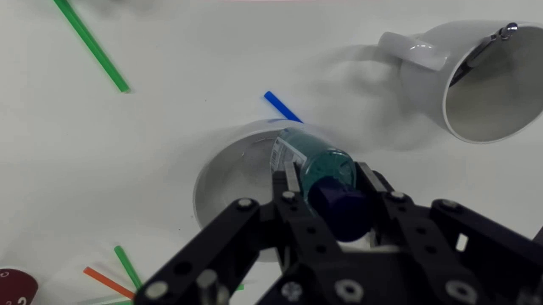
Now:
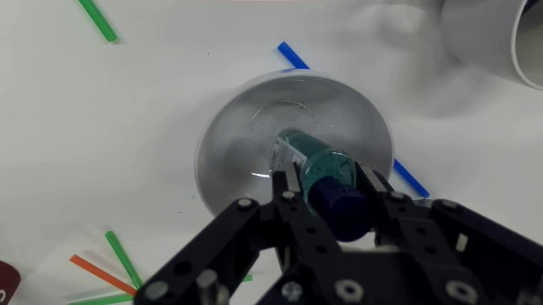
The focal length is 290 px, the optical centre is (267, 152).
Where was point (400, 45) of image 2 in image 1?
[368, 92]
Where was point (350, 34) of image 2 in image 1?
[325, 85]
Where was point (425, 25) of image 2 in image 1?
[388, 77]
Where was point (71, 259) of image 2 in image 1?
[84, 271]
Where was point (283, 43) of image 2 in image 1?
[269, 92]
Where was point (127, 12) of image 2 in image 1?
[139, 69]
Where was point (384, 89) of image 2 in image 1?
[356, 127]
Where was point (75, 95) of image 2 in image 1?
[92, 134]
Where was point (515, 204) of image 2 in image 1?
hidden
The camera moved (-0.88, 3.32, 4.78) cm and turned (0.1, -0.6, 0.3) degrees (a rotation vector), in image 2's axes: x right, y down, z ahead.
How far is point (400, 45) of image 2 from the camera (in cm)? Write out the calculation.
Match in image 1: (368, 92)
Lens distortion: small
With the camera's turn undone = (368, 92) rotated by (-0.1, 0.6, -0.3) degrees = (371, 92)
Disparity in y = 92 - 45 = 47 px
Pixels from centre = 92 - 152 = -60 px
Depth = (focal length * move down - pixels from centre * move ahead) / disparity = (290 * 3.32 - (-60) * 4.78) / 47 = (962.8 - (-286.8)) / 47 = 1249.6 / 47 = 26.6 cm
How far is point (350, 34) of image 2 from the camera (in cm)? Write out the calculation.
Match in image 1: (325, 85)
Lens distortion: small
With the camera's turn undone = (325, 85) rotated by (-0.1, 0.6, -0.3) degrees = (328, 85)
Disparity in y = 85 - 34 = 51 px
Pixels from centre = 85 - 152 = -67 px
Depth = (focal length * move down - pixels from centre * move ahead) / disparity = (290 * 3.32 - (-67) * 4.78) / 51 = (962.8 - (-320.26)) / 51 = 1283.06 / 51 = 25.2 cm
